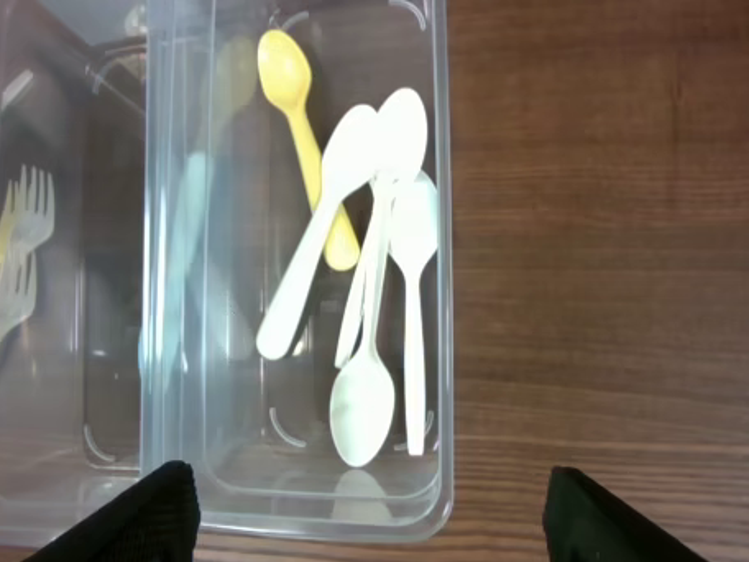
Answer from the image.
1. In the wrist cam view, is the white spoon at [350, 155] up or down from where the gripper points, and by how much in centimetres? Answer in a sentence.
In the gripper's frame, the white spoon at [350, 155] sits relative to its pointing line, up or down, at 1.6 cm up.
2. Before grasping the white spoon at [350, 155], does the gripper need to go left?
yes
3. Along the gripper's pointing direction, how far is the fingertip plane from the white spoon at [350, 155] in centimetres? Answer in a sentence.
Ignoring sideways offset, the white spoon at [350, 155] is ahead of the fingertips along the gripper's pointing direction by 24.3 cm.
